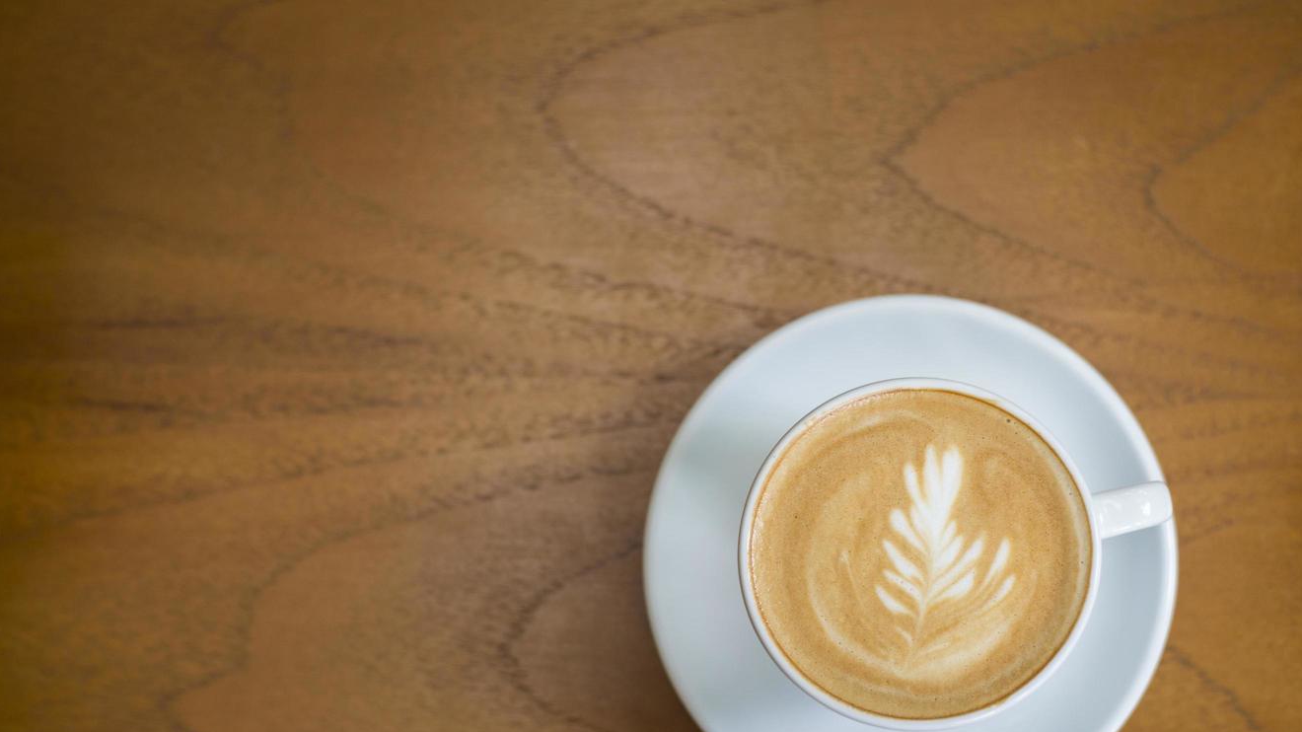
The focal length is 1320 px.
Find the depth of the white saucer at pixel (800, 722). Reply in plain English.
About 15 inches from the camera.
Is point (1275, 440) in front of the white coffee cup at pixel (1099, 518), as seen from the camera? Reply YES or NO.
NO
Judging from the image, how far is the white saucer at pixel (800, 722) from the white coffee cup at pixel (1099, 518)? Reply in plain English.
~4 inches
Work out how far point (983, 485) is from point (911, 266). Reply in plain English.
Just about 4 inches.
